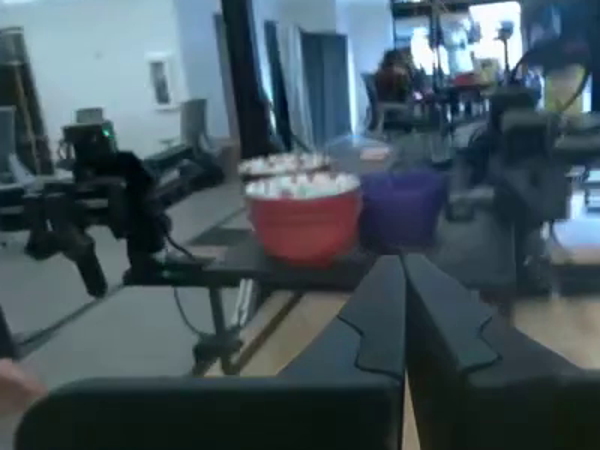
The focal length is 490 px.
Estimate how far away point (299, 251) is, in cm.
48.9
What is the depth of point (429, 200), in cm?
54.2
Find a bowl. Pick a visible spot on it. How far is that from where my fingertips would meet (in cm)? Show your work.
Where the fingertips would meet: at (402, 276), depth: about 10.9 cm
Bowl: at (302, 204), depth: about 46.4 cm
Forward = object depth - fingertip depth = 46.4 - 10.9 = 35.5 cm
Right of the fingertips: about -6.0 cm
Down from the fingertips: about -0.7 cm
Distance = sqrt(forward^2 + right^2 + down^2) = sqrt(35.5^2 + (-6.0)^2 + (-0.7)^2) = 36.0 cm
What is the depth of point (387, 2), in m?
5.01
